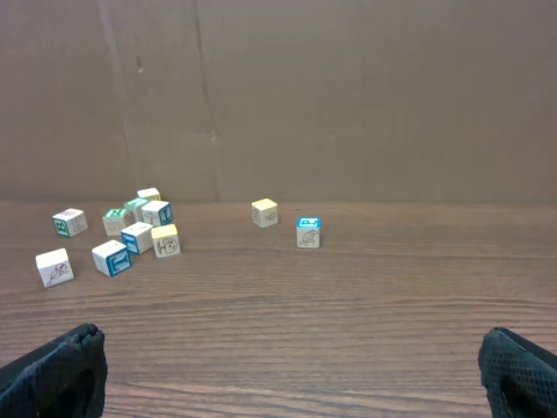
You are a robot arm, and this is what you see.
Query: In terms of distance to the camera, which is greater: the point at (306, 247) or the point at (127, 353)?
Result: point at (306, 247)
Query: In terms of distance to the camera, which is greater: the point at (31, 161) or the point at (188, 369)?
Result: point at (31, 161)
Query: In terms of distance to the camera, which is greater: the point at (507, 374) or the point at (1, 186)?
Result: point at (1, 186)
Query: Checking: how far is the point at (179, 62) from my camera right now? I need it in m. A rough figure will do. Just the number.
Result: 0.57
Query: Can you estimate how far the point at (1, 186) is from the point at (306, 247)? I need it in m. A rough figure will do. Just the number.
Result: 0.61
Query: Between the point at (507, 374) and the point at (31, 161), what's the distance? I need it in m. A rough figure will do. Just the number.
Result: 0.80
